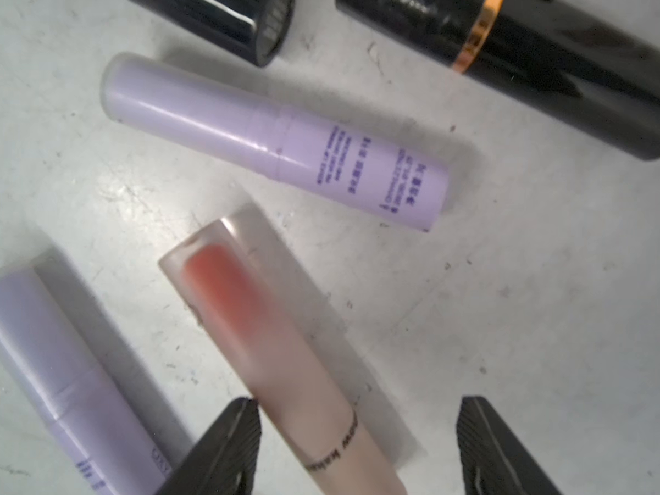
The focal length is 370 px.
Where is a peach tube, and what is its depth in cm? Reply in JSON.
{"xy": [261, 342], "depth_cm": 9.3}
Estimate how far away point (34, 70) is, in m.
0.098
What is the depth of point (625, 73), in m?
0.076
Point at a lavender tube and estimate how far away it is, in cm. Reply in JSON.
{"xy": [305, 150], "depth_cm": 8.4}
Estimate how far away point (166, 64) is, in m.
0.089
